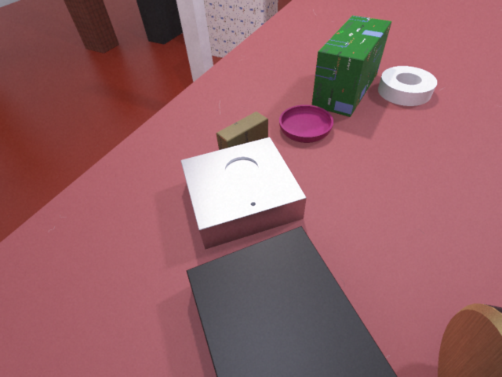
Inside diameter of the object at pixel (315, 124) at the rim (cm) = 5.9 centimetres
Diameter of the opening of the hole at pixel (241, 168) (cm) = 3.2 centimetres
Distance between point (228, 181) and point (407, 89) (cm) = 26.5 centimetres
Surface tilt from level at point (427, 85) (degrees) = 0 degrees
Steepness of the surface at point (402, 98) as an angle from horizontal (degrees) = 90 degrees
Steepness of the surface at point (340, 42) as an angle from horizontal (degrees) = 0 degrees
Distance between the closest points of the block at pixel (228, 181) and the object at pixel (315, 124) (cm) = 3.7 centimetres
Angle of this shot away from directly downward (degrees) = 42 degrees
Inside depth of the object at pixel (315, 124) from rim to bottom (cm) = 0.9 centimetres
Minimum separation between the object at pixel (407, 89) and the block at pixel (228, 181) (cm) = 18.9 centimetres
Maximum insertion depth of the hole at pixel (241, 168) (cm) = 0.3 centimetres
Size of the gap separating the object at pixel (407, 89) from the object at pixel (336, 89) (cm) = 1.1 centimetres
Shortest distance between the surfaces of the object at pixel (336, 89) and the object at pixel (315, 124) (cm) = 1.3 centimetres
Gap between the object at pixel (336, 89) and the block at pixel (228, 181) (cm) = 11.2 centimetres
